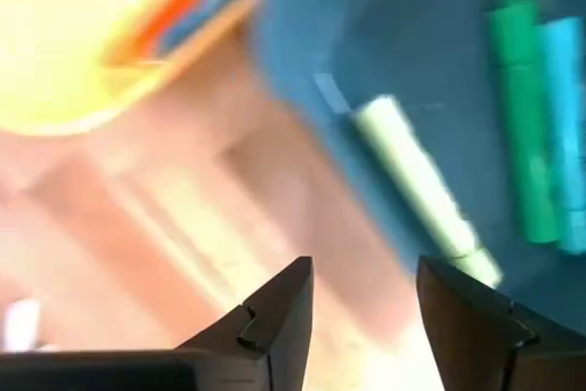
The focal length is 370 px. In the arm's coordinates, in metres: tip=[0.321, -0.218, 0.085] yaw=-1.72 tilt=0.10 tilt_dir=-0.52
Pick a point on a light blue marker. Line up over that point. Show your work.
Light blue marker: pixel (562, 34)
Spot straight below the gripper: (346, 195)
Offset right in the picture ≈ 0.094 m
Offset up in the picture ≈ 0.077 m
Picture right, in the arm's axes = (cos(yaw), sin(yaw)) = (cos(-1.72), sin(-1.72)) = (-0.149, -0.989)
Picture up, in the arm's axes = (-sin(yaw), cos(yaw)) = (0.989, -0.149)
Move = offset right · picture right + offset up · picture up = 0.094 · (-0.149, -0.989) + 0.077 · (0.989, -0.149) = (0.062, -0.104) m
Goal = tip + move = (0.321, -0.218) + (0.062, -0.104) = (0.383, -0.322) m
Length of the move = √(0.062² + (-0.104)²) = 0.121 m
Lined up already (within 0.02 m)? 0.121 ≥ 0.02, so no
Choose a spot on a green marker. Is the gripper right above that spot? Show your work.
Green marker: pixel (514, 32)
Spot straight below the gripper: (346, 195)
Offset right in the picture ≈ 0.074 m
Offset up in the picture ≈ 0.079 m
Picture right, in the arm's axes = (cos(yaw), sin(yaw)) = (cos(-1.72), sin(-1.72)) = (-0.149, -0.989)
Picture up, in the arm's axes = (-sin(yaw), cos(yaw)) = (0.989, -0.149)
Move = offset right · picture right + offset up · picture up = 0.074 · (-0.149, -0.989) + 0.079 · (0.989, -0.149) = (0.067, -0.085) m
Goal = tip + move = (0.321, -0.218) + (0.067, -0.085) = (0.388, -0.303) m
Length of the move = √(0.067² + (-0.085)²) = 0.108 m
Lined up (within 0.02 m)? 0.108 ≥ 0.02, so no
